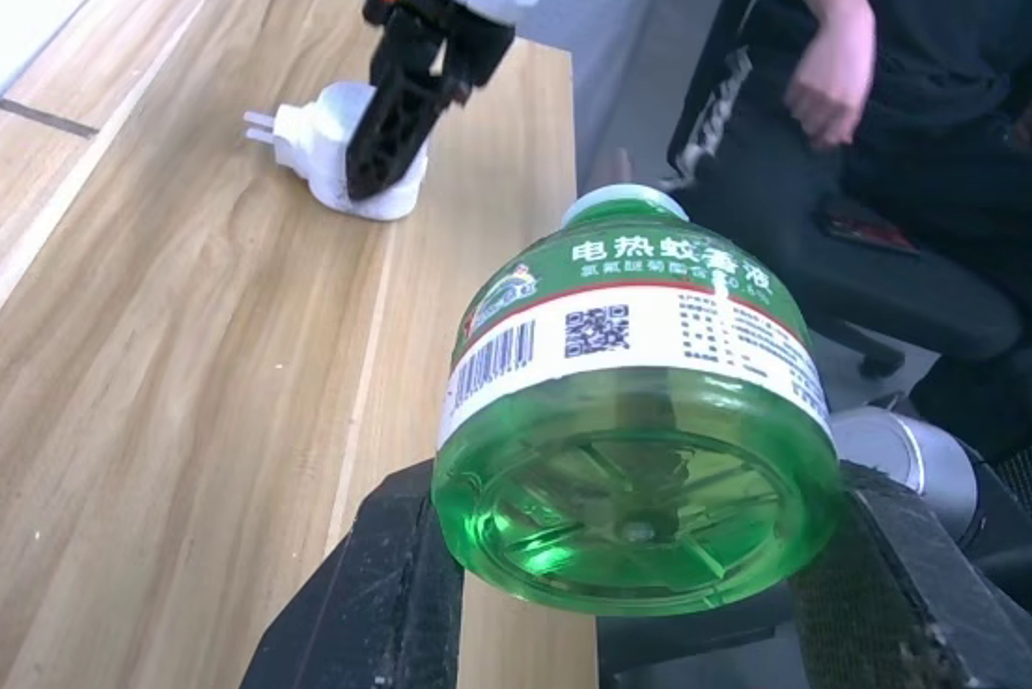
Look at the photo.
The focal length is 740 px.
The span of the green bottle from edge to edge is 3.9 centimeters.
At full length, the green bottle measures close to 5.7 centimeters.
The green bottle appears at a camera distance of 7.2 centimeters.
